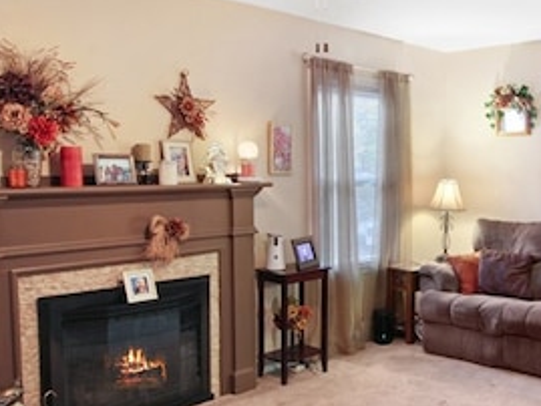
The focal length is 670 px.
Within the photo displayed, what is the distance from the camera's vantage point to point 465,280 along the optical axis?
204 inches

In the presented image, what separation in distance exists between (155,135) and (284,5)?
1.25 m

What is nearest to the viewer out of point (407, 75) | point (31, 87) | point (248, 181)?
point (31, 87)

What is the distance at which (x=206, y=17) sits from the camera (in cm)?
447

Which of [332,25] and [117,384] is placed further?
[332,25]

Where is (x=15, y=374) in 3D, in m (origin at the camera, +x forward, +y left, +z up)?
(3.64, 1.23, -0.86)

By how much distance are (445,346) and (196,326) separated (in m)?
1.92

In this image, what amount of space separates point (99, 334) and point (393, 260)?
2599 mm

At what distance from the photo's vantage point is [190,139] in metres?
4.45

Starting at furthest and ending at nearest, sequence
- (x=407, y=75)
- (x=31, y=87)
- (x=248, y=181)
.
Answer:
(x=407, y=75) → (x=248, y=181) → (x=31, y=87)

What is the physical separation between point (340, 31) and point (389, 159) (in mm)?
1099

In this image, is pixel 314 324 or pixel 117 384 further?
pixel 314 324

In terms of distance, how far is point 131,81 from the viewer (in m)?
4.18

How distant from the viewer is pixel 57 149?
3923mm

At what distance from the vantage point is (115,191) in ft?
12.9

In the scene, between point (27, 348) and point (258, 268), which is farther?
point (258, 268)

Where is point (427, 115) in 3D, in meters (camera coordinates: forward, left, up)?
(6.04, -1.44, 0.81)

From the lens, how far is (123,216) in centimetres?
401

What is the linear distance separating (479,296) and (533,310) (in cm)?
56

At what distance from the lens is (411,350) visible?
523 centimetres

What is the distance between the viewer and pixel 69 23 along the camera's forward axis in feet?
12.9

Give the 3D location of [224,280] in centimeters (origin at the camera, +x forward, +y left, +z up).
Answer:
(442, 27, -50)

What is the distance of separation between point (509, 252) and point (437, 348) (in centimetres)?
101
